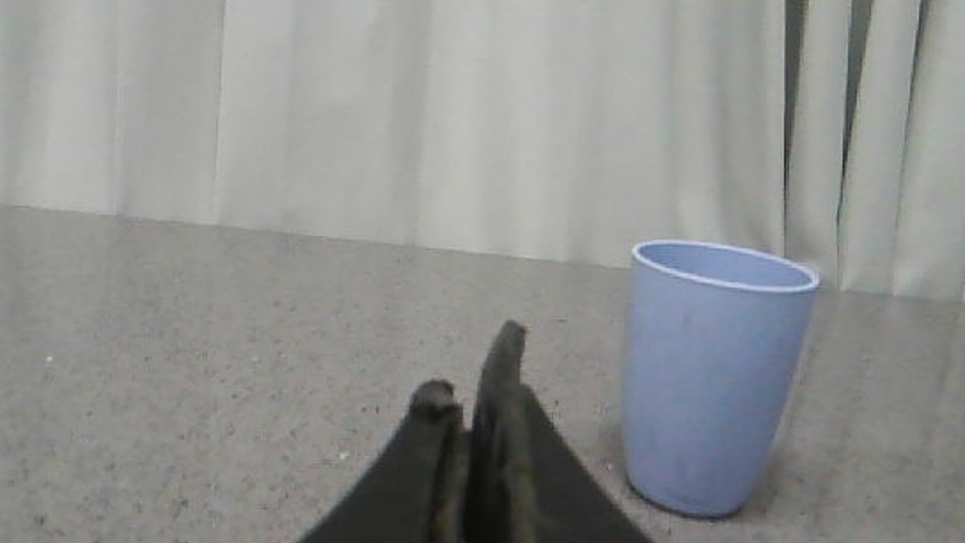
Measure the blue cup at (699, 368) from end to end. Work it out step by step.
Real size ≈ 12.3 cm
Edges: (663, 506), (731, 247)
Apparent size = sqrt((731 - 663)^2 + (506 - 247)^2) = 268 px
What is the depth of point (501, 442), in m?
0.101
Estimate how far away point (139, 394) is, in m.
0.434
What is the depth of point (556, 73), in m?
0.767
